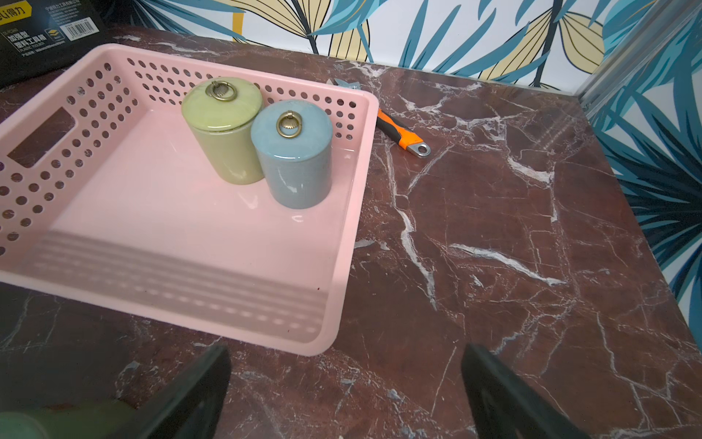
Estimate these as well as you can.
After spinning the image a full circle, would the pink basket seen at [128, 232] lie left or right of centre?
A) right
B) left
B
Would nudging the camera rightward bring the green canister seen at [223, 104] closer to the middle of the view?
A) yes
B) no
B
